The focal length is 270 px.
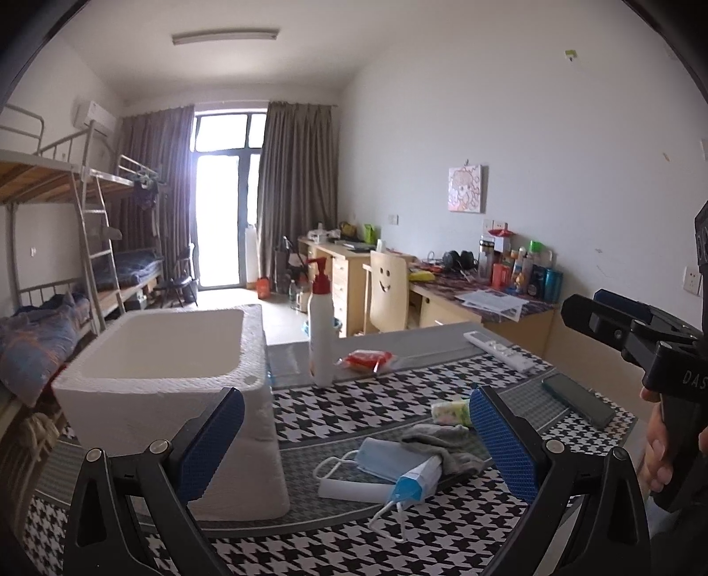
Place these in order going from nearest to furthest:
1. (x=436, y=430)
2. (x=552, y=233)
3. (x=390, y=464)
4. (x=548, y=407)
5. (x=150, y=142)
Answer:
(x=390, y=464)
(x=436, y=430)
(x=548, y=407)
(x=552, y=233)
(x=150, y=142)

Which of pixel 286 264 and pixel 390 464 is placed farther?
pixel 286 264

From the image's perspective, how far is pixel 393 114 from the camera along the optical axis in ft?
6.873

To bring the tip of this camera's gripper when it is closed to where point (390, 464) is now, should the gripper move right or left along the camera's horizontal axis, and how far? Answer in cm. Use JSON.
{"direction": "right", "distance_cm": 3.7}

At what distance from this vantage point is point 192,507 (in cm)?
16.0

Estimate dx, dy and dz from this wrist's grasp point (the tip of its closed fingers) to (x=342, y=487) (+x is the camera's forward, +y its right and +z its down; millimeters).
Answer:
(104, -14, 147)

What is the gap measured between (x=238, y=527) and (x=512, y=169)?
1645mm

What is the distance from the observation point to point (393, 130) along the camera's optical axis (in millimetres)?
2139

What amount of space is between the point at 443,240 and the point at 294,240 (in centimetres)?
244.1

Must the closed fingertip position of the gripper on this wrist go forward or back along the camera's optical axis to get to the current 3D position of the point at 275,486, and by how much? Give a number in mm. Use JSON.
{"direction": "forward", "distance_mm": 48}

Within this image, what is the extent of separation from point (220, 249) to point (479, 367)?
3.855 meters

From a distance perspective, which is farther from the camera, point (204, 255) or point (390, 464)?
point (204, 255)

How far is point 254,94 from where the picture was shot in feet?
9.170

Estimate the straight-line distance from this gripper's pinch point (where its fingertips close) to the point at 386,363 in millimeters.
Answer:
354

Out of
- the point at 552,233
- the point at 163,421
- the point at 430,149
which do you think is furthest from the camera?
the point at 430,149

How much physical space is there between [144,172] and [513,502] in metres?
3.544

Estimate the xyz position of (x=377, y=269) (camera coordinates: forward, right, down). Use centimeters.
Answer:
(139.7, 10.8, -20.2)

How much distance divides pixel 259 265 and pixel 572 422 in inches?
149.84

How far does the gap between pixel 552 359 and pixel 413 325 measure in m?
0.723

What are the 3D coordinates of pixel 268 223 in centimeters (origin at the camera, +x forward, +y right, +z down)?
(348.8, -120.2, -116.4)

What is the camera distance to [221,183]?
3.224m

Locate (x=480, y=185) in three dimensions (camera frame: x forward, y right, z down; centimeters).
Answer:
(137.1, 72.9, -72.0)

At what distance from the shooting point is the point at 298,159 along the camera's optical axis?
11.046 ft

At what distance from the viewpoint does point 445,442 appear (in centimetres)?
27.3

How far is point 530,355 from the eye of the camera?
0.532 metres

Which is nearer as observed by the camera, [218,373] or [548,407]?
[218,373]

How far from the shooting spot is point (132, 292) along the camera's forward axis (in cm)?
205.0
